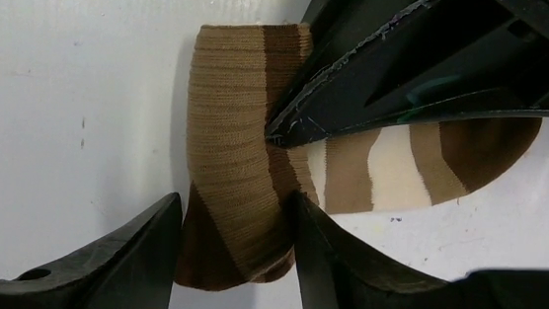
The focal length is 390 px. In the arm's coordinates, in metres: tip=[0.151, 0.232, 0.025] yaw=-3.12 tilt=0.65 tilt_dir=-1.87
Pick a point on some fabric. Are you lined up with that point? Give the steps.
Fabric: at (400, 167)
Spot straight below the gripper: (235, 203)
Gap right in the picture ≈ 0.084 m
Gap up in the picture ≈ 0.002 m
Picture right, in the arm's axes = (cos(yaw), sin(yaw)) = (cos(-3.12), sin(-3.12)) = (-1.000, -0.022)
Picture up, in the arm's axes = (-sin(yaw), cos(yaw)) = (0.022, -1.000)
Move = gap right * picture right + gap up * picture up = 0.084 * (-1.000, -0.022) + 0.002 * (0.022, -1.000) = (-0.084, -0.004) m
Goal = tip + move = (0.151, 0.232) + (-0.084, -0.004) = (0.067, 0.228) m
Distance to move = sqrt((-0.084)^2 + (-0.004)^2) = 0.084 m
Lined up (within 0.02 m)? 0.084 >= 0.02, so no
